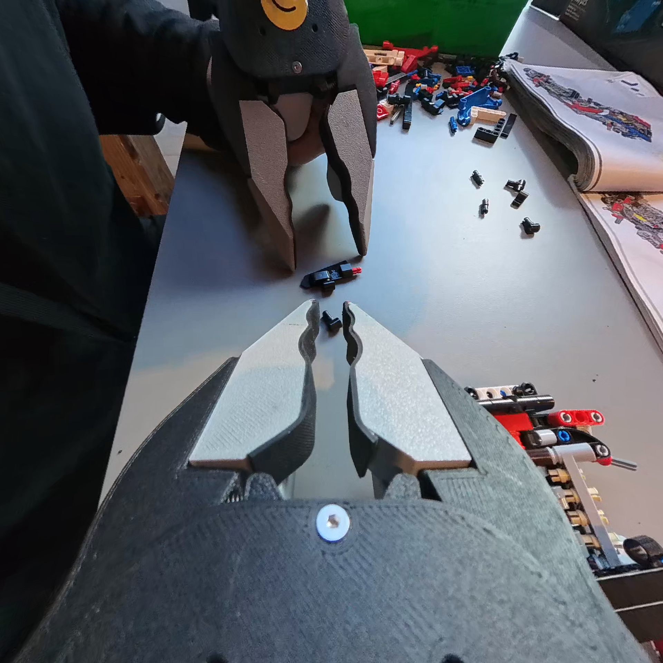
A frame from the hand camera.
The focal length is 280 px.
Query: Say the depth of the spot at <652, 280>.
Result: around 22 cm
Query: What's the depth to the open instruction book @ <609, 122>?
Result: around 29 cm
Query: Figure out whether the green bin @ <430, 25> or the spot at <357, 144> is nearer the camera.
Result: the spot at <357, 144>
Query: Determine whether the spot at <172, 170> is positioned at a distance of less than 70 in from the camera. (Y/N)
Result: Y
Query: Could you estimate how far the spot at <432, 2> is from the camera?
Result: around 35 cm
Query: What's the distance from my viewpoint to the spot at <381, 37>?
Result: around 39 cm
